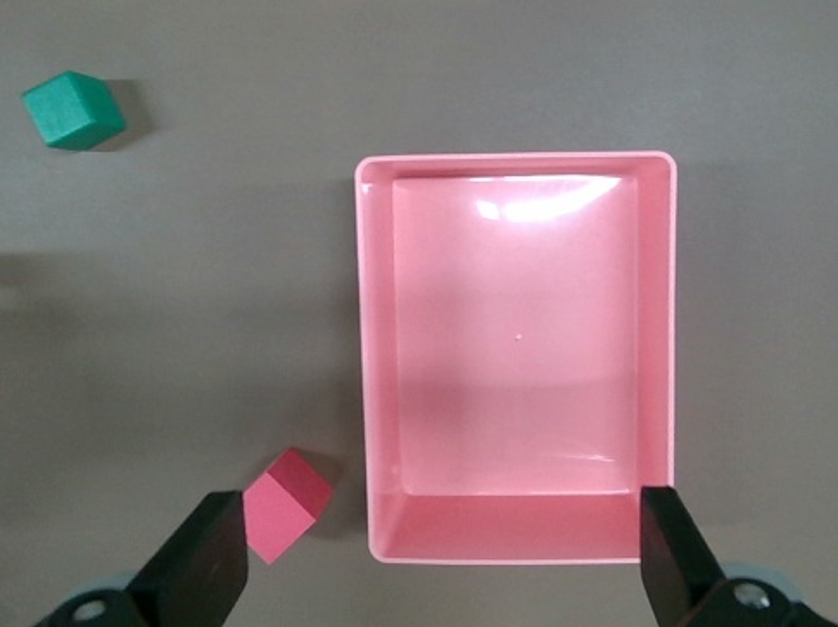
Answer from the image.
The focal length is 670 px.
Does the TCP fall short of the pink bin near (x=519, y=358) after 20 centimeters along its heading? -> Yes
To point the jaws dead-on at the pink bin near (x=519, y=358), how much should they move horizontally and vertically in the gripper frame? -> Right 4.3 centimeters, down 8.4 centimeters
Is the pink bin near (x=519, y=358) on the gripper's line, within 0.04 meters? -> No
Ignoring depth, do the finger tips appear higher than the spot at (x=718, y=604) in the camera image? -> Yes
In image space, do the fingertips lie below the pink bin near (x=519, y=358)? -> Yes
